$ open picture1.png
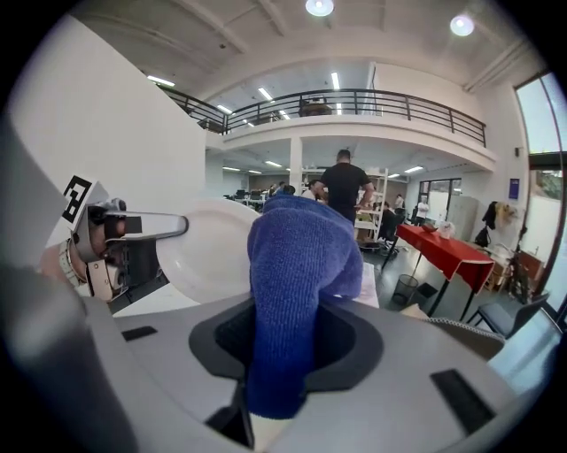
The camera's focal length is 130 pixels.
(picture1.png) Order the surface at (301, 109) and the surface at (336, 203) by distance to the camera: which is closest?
the surface at (336, 203)
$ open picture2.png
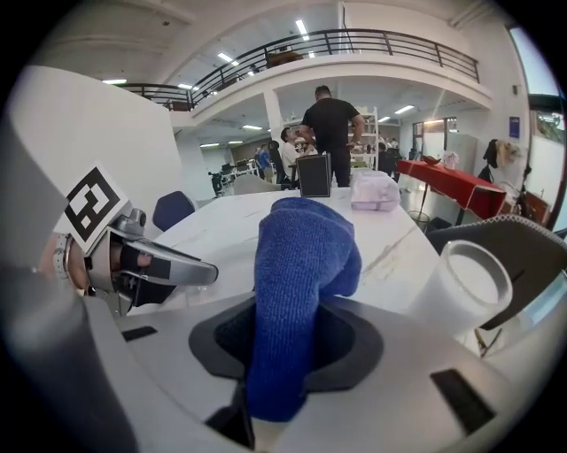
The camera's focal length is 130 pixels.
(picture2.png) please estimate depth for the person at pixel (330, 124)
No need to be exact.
~1.1 metres
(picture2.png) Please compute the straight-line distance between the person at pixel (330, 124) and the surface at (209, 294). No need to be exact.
~1.6 metres
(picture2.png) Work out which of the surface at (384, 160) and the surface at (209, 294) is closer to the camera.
the surface at (209, 294)
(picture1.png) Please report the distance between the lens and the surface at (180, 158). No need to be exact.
~1.4 metres
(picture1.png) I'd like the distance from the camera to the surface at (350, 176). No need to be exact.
~1.4 metres
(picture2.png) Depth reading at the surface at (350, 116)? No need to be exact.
~1.0 metres
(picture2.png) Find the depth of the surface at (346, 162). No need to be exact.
~1.3 metres
